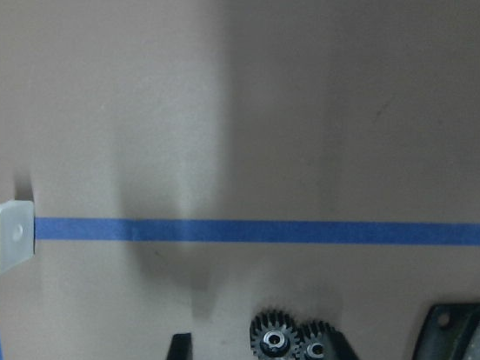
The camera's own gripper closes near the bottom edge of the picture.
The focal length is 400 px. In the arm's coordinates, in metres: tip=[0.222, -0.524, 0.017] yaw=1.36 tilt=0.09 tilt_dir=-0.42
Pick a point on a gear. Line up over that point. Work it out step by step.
Gear: pixel (274, 339)
Where the gripper would land: (254, 330)
Error right in the image ≈ 0.009 m
Error up in the image ≈ -0.005 m
Image right, in the arm's axes = (cos(yaw), sin(yaw)) = (cos(1.36), sin(1.36)) = (0.209, 0.978)
Image up, in the arm's axes = (-sin(yaw), cos(yaw)) = (-0.978, 0.209)
Move = error right × image right + error up × image up = 0.009 × (0.209, 0.978) + (-0.005) × (-0.978, 0.209) = (0.007, 0.008) m
Goal = tip + move = (0.222, -0.524) + (0.007, 0.008) = (0.229, -0.516) m
Length of the move = √(0.007² + 0.008²) = 0.011 m
Already lined up (within 0.02 m)? 0.011 < 0.02, so yes
